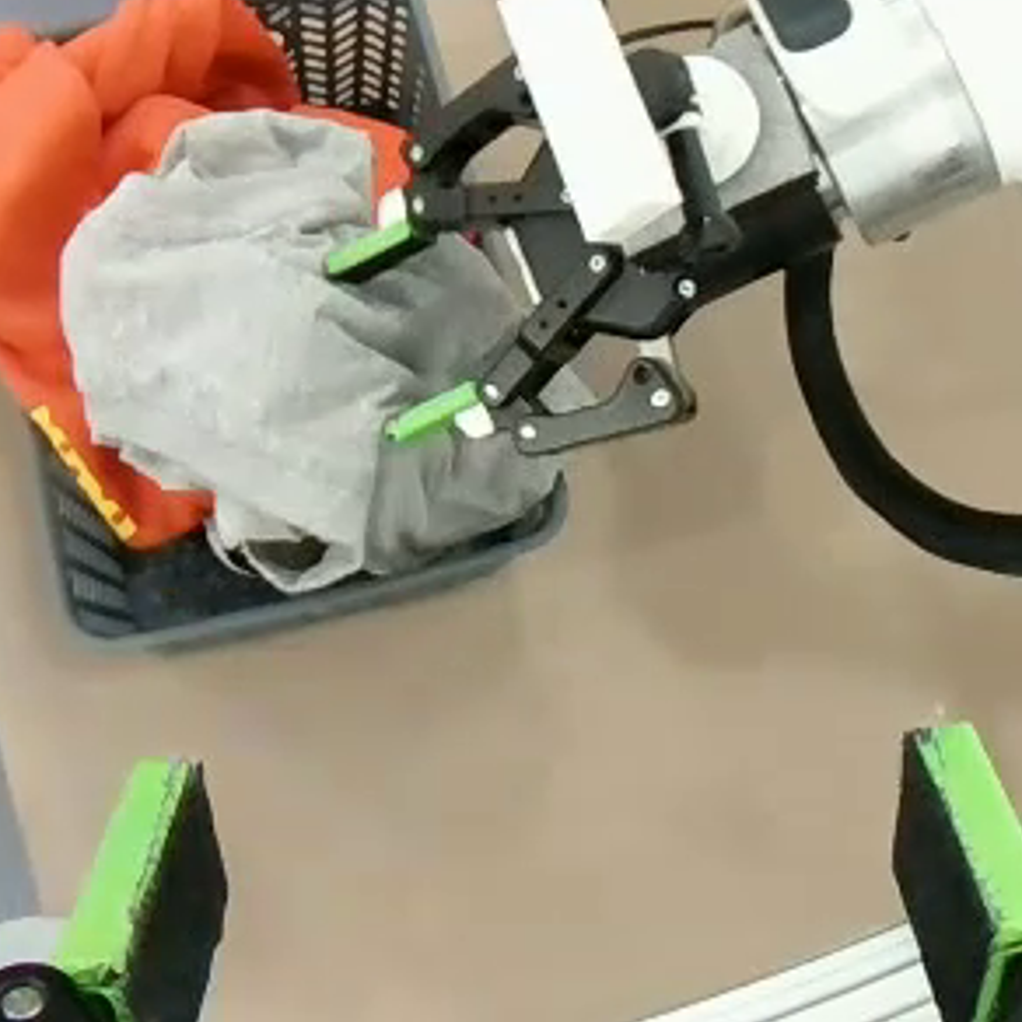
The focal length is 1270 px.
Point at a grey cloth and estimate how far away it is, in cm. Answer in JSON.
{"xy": [246, 379], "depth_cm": 43.0}
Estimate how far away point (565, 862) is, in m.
0.610
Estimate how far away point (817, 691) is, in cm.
65.3
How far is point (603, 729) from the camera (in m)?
0.634
